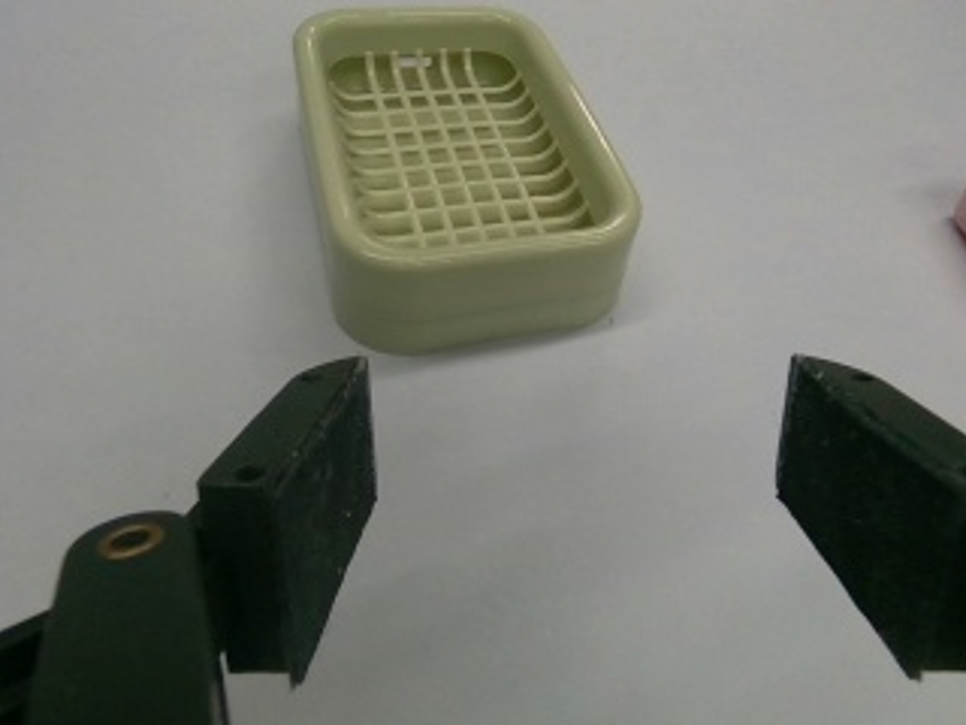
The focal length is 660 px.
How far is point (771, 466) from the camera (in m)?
0.174
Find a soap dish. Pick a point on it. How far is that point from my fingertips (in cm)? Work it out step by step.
Where the fingertips would meet: pixel (566, 406), depth: about 11.4 cm
Soap dish: pixel (475, 188), depth: about 20.1 cm
Ahead = object depth - fingertip depth = 20.1 - 11.4 = 8.7 cm
Right of the fingertips: about -2.0 cm
Down from the fingertips: about -6.1 cm
Distance = sqrt(ahead^2 + right^2 + down^2) = sqrt(8.7^2 + (-2.0)^2 + (-6.1)^2) = 10.8 cm
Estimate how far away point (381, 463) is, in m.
0.162
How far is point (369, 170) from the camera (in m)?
0.198
